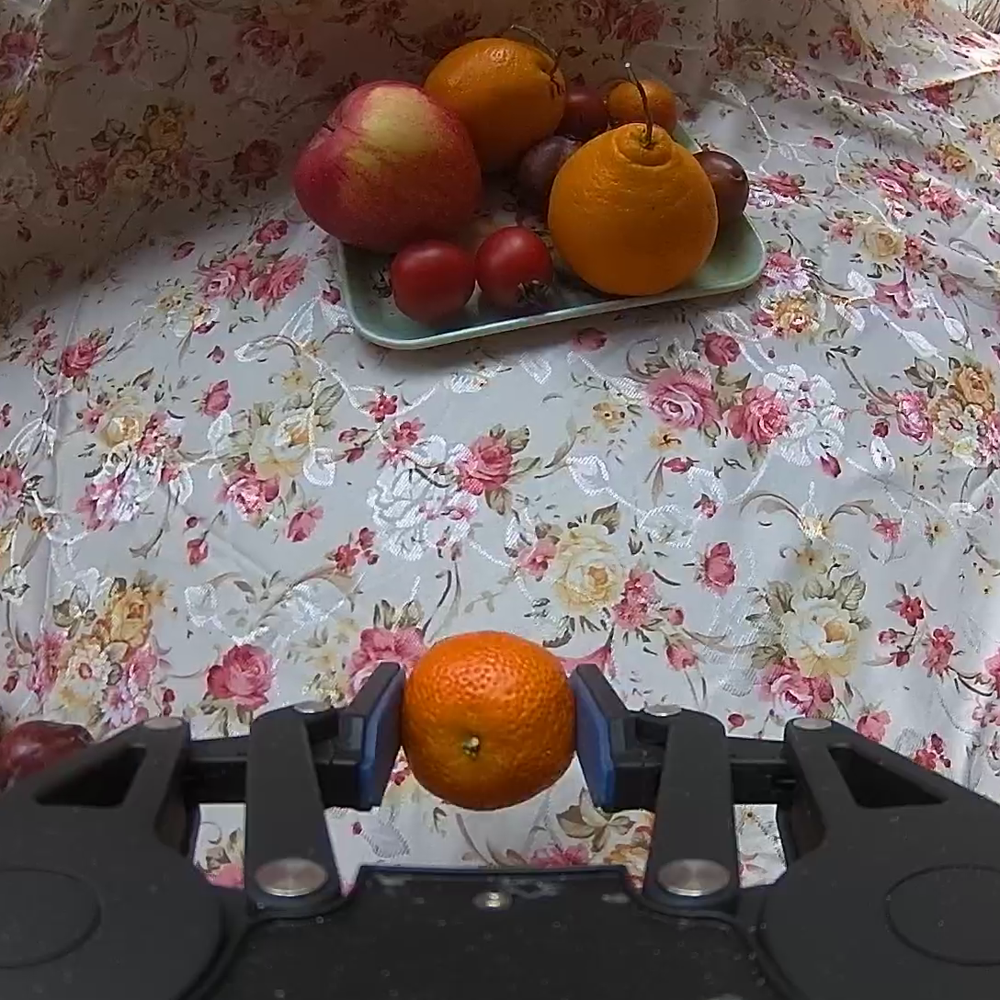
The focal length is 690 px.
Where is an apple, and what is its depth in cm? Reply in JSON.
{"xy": [388, 173], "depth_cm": 22.7}
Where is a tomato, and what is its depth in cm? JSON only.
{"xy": [429, 272], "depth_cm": 24.9}
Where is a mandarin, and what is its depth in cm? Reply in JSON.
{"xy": [485, 704], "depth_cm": 11.3}
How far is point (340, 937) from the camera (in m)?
0.049
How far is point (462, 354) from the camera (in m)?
0.265
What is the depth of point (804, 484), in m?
0.235
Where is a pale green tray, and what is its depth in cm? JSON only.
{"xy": [735, 260], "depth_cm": 27.4}
